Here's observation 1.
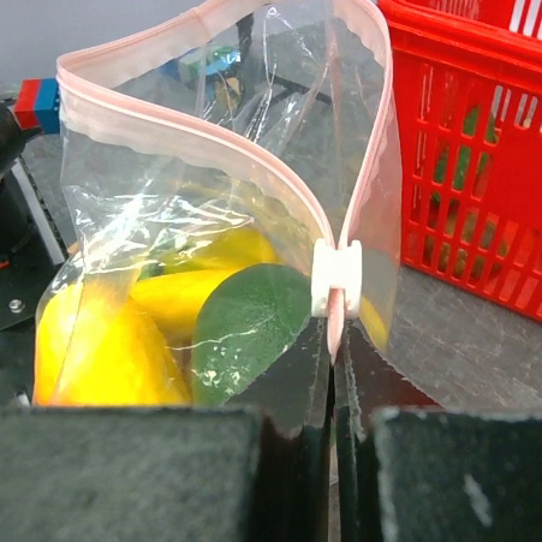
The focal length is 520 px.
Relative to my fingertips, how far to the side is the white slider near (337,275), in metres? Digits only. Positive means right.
0.001
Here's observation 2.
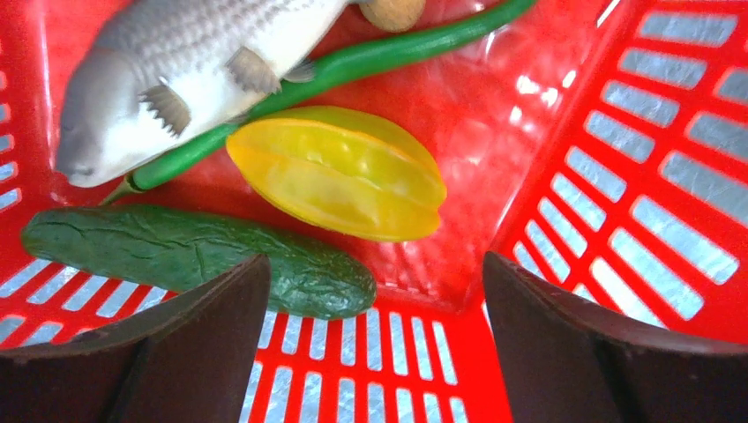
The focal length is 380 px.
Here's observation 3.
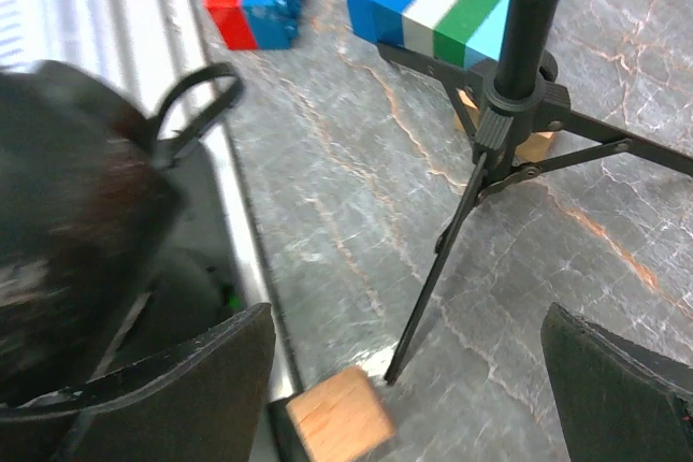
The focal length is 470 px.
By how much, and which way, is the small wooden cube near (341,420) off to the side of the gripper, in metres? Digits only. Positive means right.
-0.025
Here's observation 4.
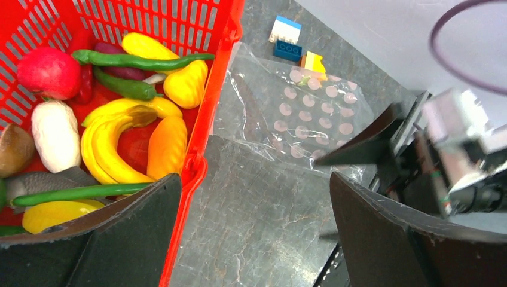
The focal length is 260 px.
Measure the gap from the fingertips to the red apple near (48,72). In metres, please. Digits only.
0.381
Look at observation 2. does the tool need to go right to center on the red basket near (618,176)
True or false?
True
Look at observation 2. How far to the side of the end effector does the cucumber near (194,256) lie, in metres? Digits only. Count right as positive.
-0.086
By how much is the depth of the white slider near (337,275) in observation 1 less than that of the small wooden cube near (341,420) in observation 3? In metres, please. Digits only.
0.045
